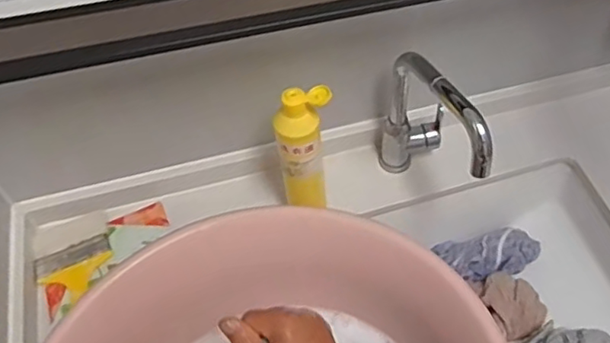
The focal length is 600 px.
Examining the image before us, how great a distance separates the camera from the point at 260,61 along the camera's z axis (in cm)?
90.2

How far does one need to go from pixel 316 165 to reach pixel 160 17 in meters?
0.248

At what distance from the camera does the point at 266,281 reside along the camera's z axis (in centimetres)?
67.9

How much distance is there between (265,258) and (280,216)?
60 mm

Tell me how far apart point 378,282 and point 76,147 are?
508 mm

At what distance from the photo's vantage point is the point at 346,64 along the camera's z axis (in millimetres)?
865

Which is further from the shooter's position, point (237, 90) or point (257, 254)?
point (237, 90)

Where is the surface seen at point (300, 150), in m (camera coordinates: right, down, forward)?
(-0.004, -0.024, 0.713)

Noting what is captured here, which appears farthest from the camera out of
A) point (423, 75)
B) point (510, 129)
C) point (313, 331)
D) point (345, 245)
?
point (510, 129)

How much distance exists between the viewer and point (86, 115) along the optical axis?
901 mm

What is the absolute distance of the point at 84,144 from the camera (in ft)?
2.973

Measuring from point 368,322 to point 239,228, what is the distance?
7.16 inches

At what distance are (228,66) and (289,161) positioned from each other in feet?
0.837

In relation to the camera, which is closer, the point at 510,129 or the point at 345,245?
the point at 345,245

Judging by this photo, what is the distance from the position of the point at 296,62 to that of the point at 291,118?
239mm

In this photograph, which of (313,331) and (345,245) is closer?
(313,331)

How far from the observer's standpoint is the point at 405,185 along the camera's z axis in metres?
0.894

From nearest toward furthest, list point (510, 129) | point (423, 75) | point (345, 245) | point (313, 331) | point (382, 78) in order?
1. point (313, 331)
2. point (345, 245)
3. point (423, 75)
4. point (382, 78)
5. point (510, 129)

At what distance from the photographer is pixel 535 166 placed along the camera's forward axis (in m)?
0.921

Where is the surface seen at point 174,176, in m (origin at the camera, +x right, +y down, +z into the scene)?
(-0.186, 0.006, 0.901)

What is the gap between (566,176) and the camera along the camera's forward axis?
881mm

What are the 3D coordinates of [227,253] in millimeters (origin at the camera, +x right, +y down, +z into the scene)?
(-80, 87, 656)

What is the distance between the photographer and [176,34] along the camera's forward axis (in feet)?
2.298
